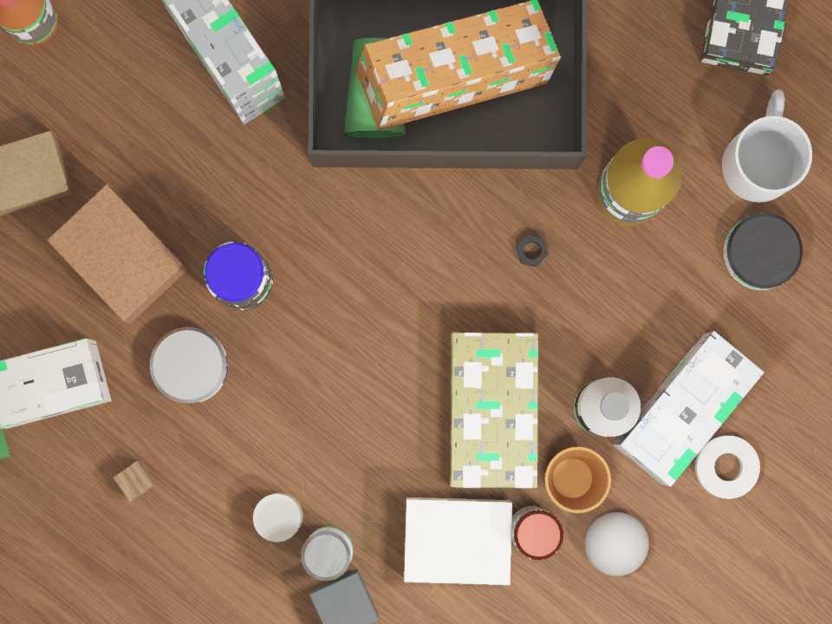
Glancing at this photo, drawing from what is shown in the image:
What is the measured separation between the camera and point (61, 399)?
8.119ft

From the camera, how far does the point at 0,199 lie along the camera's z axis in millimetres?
2527

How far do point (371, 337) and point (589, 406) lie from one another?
28.0 centimetres

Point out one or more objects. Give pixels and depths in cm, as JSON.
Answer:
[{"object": "box", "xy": [494, 410], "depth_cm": 248.4}, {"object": "ball", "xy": [616, 543], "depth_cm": 247.7}]

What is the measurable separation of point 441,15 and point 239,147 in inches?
10.79

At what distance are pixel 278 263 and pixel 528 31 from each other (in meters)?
0.383

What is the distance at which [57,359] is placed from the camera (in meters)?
2.477

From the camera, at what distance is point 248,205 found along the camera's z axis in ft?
8.416

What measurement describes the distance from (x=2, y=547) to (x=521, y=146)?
0.738m

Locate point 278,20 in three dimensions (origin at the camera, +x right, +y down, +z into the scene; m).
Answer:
(-0.156, -0.331, 2.576)

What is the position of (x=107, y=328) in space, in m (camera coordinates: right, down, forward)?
(-0.347, 0.019, 2.557)

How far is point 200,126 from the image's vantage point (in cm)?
257.0

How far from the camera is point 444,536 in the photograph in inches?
96.98

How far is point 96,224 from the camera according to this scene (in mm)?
2496

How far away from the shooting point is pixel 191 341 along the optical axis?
2.522 m
